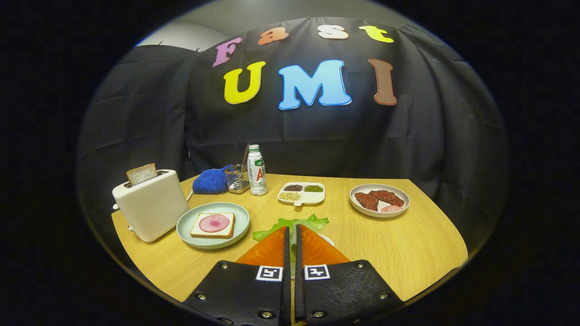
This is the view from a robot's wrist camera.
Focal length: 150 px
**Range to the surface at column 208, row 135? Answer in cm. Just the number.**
88

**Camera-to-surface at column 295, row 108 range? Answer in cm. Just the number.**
68

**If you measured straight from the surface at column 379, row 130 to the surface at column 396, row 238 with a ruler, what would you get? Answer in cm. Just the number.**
56

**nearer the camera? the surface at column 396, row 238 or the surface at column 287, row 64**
surface at column 396, row 238

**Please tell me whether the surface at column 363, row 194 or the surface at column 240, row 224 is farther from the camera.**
surface at column 363, row 194

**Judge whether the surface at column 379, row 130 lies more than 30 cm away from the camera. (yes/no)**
Yes.

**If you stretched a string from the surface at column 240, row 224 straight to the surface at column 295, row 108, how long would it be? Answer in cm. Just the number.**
63

